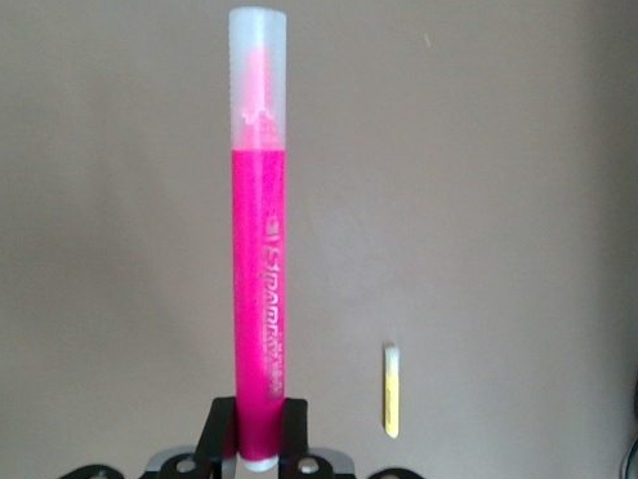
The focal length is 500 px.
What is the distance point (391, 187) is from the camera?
48.1cm

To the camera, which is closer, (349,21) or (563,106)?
(349,21)

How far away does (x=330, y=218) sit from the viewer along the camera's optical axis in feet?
1.552

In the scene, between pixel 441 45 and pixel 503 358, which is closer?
pixel 441 45

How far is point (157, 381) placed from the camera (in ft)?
1.582

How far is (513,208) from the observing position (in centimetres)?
54.4

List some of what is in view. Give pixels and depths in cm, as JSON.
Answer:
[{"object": "pen", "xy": [262, 234], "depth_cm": 13.0}]

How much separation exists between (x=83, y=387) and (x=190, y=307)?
0.128 meters

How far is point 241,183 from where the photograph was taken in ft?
0.423

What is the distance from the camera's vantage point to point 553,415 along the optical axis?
0.733m

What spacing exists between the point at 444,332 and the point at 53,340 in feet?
1.356

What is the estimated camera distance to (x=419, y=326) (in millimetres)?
570

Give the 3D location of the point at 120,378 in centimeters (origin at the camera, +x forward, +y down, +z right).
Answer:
(46.7, 13.4, -19.1)

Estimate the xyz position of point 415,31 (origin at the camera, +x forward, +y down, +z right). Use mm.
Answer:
(425, -175, 81)

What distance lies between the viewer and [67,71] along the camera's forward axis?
13.74 inches

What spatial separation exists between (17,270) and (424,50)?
0.388 metres

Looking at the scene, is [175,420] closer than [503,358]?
Yes

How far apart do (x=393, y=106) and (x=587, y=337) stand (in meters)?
0.453
